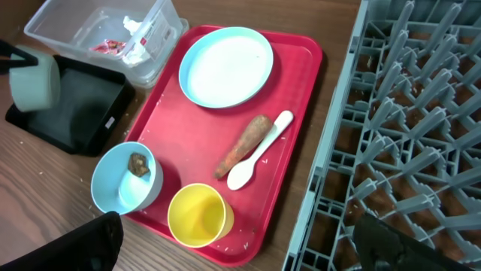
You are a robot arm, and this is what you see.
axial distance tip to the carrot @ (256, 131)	27.6 cm.
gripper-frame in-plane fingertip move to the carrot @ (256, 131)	2.7 cm right; 8.1 cm down.
